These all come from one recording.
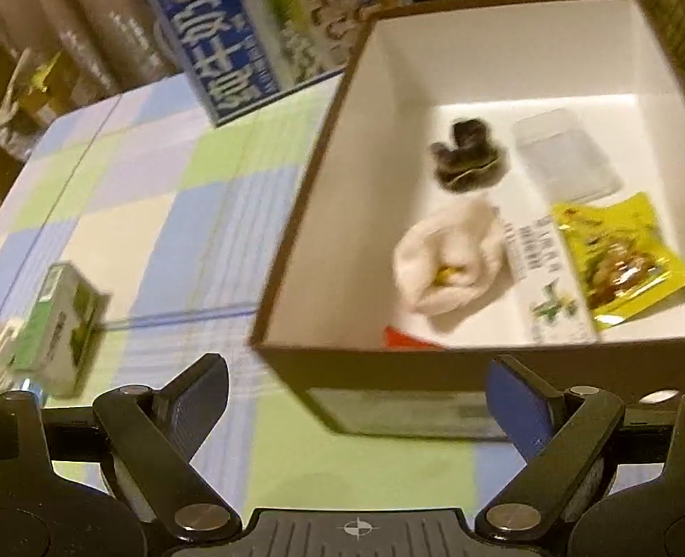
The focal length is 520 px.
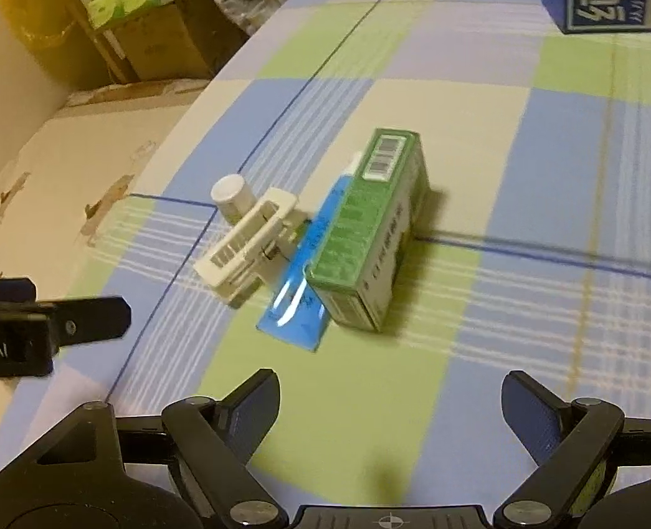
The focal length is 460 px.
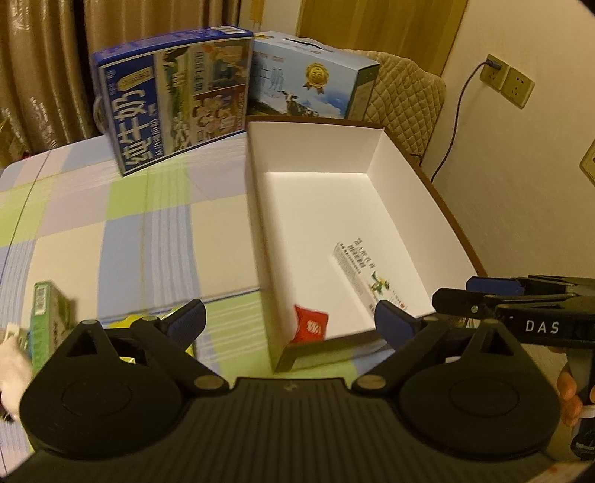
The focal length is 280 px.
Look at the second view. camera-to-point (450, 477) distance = 8.4 inches.
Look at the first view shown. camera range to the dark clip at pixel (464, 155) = 16.3 inches.
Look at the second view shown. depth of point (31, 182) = 47.8 inches.
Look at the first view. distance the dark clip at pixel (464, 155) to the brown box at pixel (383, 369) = 9.2 inches.
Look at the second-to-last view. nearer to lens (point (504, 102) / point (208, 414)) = Point (208, 414).
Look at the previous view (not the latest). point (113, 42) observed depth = 45.7 inches.
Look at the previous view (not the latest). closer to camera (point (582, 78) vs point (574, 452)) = Point (574, 452).
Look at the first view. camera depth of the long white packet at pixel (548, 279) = 13.0 inches.
